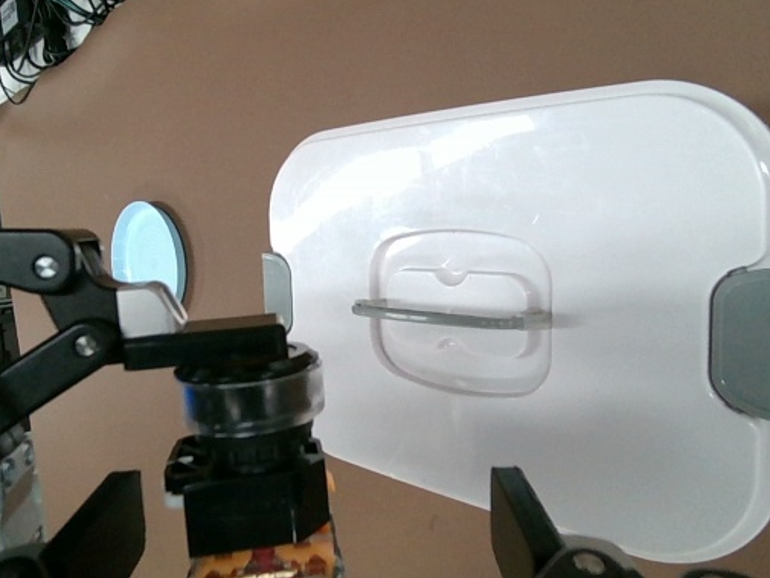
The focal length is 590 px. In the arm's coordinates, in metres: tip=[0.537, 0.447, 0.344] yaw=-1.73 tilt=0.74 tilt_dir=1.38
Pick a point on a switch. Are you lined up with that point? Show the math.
Switch: at (247, 484)
Where the gripper would land if lowered straight down: (577, 354)
Error right in the image: about 0.017 m (as if seen from straight overhead; perspective puts the point's pixel left of the landing spot)
Error up in the image: about 0.018 m (as if seen from straight overhead; perspective puts the point's pixel below the landing spot)
Image right, in the arm's axes = (cos(yaw), sin(yaw)) = (cos(-1.73), sin(-1.73)) = (-0.159, -0.987)
Image up, in the arm's axes = (-sin(yaw), cos(yaw)) = (0.987, -0.159)
Move = error right * image right + error up * image up = 0.017 * (-0.159, -0.987) + 0.018 * (0.987, -0.159) = (0.015, -0.020) m
New position = tip + move = (0.537, 0.447) + (0.015, -0.020) = (0.552, 0.427) m
Length of the move = sqrt(0.015^2 + (-0.020)^2) = 0.025 m
Lined up (within 0.02 m)? 0.025 >= 0.02, so no
